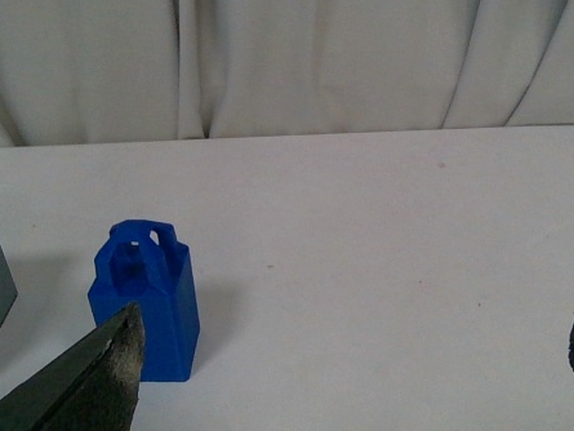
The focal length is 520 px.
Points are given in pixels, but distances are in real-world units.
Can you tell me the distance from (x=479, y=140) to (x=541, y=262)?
9.22 inches

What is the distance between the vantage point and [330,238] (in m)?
0.433

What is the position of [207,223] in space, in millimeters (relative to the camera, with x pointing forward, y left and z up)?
(452, 69, -7)

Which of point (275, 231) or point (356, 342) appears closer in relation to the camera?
point (356, 342)

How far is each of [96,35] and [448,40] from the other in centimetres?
36.3

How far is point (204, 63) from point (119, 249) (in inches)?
12.81

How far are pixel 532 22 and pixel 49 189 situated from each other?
530mm

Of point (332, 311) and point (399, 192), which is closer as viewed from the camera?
point (332, 311)

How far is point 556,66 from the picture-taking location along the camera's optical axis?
22.18 inches

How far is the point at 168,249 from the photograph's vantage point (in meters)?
0.288

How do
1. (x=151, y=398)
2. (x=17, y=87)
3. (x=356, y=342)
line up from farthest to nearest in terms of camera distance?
(x=17, y=87), (x=356, y=342), (x=151, y=398)

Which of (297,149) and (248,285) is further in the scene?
(297,149)

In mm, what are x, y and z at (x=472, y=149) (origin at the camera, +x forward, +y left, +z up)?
(575, -212, 76)

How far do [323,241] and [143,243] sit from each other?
0.632 ft

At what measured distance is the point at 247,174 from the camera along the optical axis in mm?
527

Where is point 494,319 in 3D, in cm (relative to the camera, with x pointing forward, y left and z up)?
(34.8, -14.2, -7.1)

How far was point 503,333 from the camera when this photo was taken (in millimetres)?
337

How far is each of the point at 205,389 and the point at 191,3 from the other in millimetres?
354

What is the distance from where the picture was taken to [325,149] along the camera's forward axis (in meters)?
0.577

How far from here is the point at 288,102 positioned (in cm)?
57.4

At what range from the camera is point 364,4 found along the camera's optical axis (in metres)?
0.506

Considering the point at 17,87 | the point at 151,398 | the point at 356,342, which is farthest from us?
the point at 17,87

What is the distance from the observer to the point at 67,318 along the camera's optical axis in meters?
0.357
